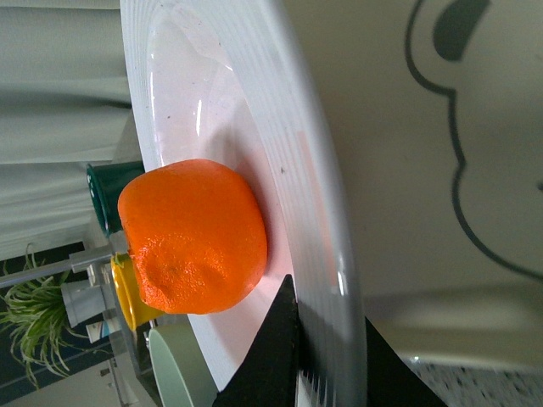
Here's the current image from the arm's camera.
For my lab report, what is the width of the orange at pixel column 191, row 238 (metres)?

0.054 m

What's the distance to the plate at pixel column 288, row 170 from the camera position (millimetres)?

66 mm

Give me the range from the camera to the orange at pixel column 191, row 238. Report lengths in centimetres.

12.6 cm

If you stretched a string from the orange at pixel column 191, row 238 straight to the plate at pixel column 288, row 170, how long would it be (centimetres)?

7.1 cm

